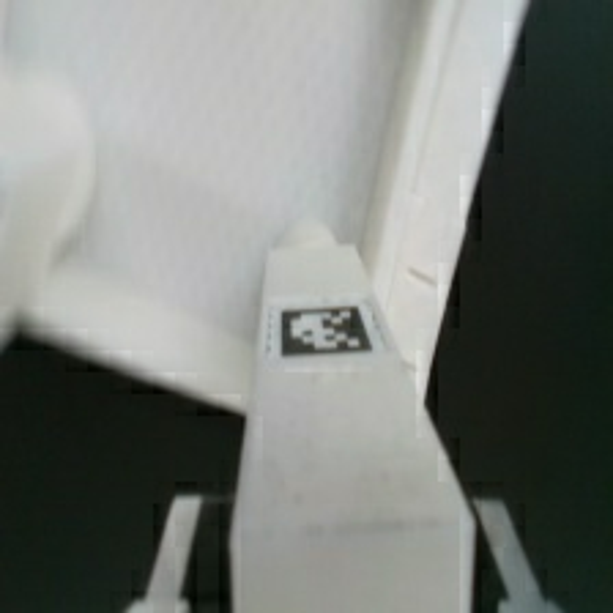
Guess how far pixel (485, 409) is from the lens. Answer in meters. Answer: 0.205 meters
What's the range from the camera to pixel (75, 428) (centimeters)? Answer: 19.1 centimeters
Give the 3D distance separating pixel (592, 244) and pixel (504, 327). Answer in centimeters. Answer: 4.3 centimeters
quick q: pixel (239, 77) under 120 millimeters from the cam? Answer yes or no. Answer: no
